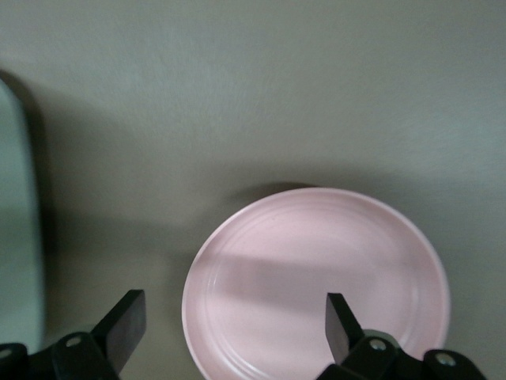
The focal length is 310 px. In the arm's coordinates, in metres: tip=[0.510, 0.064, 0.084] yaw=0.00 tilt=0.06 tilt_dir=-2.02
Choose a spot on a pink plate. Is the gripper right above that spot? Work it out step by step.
Pink plate: pixel (301, 245)
Spot straight below the gripper: (245, 257)
Gap right in the picture: about 0.044 m
Gap up in the picture: about 0.010 m
Picture right, in the arm's axes = (cos(yaw), sin(yaw)) = (cos(0.00), sin(0.00)) = (1.000, 0.000)
Picture up, in the arm's axes = (-sin(yaw), cos(yaw)) = (0.000, 1.000)
Move = gap right * picture right + gap up * picture up = 0.044 * (1.000, 0.000) + 0.010 * (0.000, 1.000) = (0.044, 0.010) m
New position = tip + move = (0.510, 0.064) + (0.044, 0.010) = (0.554, 0.074) m
Distance to move = sqrt(0.044^2 + 0.010^2) = 0.045 m
Lined up (within 0.02 m)? 0.045 >= 0.02, so no
